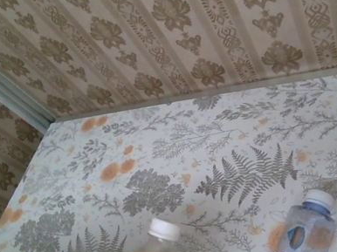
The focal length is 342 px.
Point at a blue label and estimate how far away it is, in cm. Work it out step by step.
Position in the image: (295, 238)
Opposite edges: (296, 226), (296, 249)
Apparent size = 249 − 226 = 23 px
Actual size ≈ 2.5 cm
Depth = focal length × actual size ÷ apparent size = 342 × 2.5 ÷ 23 = 37.2 cm
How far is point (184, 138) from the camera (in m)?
0.604
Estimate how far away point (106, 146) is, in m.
0.695
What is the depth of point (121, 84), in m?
0.727
